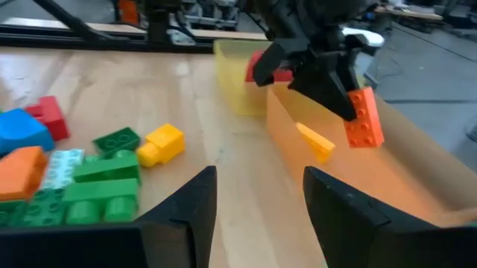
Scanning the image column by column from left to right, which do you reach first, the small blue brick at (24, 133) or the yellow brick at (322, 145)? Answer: the small blue brick
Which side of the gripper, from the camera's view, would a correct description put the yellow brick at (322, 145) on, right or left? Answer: right
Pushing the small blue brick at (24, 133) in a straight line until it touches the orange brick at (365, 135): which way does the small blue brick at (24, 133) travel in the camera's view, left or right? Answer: right
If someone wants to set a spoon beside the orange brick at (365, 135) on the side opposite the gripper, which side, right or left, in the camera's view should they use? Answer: right
